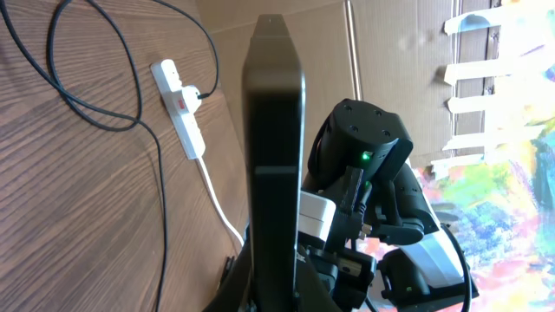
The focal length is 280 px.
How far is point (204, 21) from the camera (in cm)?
88.6
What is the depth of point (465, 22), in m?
0.82
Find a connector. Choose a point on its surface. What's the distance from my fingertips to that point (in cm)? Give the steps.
Where the fingertips would meet: at (275, 256), depth ~ 9.5 cm
Connector: at (182, 100), depth ~ 53.6 cm
Ahead = object depth - fingertip depth = 53.6 - 9.5 = 44.1 cm
Right of the fingertips ~ -18.1 cm
Down from the fingertips ~ -13.9 cm
Total distance = sqrt(ahead**2 + right**2 + down**2) = sqrt(44.1**2 + (-18.1)**2 + (-13.9)**2) = 49.7 cm
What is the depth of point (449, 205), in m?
1.11
